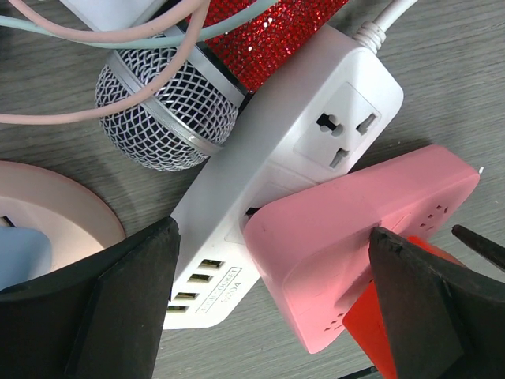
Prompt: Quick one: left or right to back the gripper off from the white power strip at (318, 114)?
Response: left

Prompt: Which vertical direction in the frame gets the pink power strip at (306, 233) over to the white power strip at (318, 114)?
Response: up

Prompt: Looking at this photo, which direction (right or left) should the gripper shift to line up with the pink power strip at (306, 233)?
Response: right

